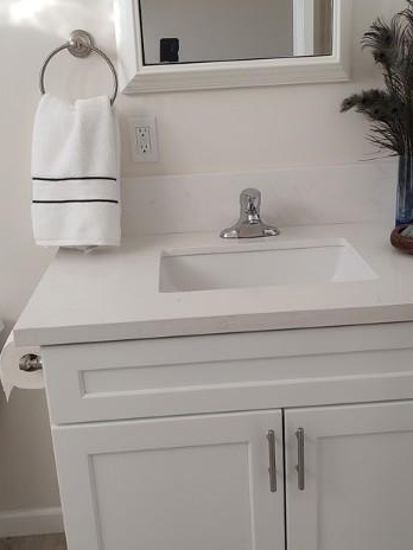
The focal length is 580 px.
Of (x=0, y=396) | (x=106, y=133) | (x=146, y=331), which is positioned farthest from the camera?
(x=0, y=396)

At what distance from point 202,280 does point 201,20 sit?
0.60 m

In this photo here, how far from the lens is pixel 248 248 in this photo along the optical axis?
4.43 ft

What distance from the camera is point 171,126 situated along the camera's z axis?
1395 millimetres

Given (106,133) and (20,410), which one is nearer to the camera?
(106,133)

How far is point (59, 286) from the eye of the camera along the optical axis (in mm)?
1149

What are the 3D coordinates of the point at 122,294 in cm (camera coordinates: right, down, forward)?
(-16, 4, 109)

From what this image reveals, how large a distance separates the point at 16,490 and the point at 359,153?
1.33 meters

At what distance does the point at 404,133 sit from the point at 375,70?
0.22 metres

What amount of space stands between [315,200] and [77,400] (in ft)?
2.53

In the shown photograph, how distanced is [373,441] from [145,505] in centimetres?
44

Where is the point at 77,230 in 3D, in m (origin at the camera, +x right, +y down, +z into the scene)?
(-0.29, -0.10, 1.28)

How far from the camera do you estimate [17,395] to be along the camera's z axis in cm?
160

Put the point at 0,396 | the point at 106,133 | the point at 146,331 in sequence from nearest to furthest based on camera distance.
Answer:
the point at 146,331, the point at 106,133, the point at 0,396

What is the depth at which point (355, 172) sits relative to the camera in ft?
4.70

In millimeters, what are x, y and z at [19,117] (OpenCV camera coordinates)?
(-453, -382, 1380)

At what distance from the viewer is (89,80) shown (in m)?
1.36

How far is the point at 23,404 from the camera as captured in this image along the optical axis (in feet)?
5.30

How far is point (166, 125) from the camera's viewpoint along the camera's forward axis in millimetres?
1394

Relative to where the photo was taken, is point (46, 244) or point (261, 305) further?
point (46, 244)

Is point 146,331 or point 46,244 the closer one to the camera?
point 146,331

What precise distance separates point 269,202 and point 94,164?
45 cm

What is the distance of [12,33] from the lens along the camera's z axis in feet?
4.31
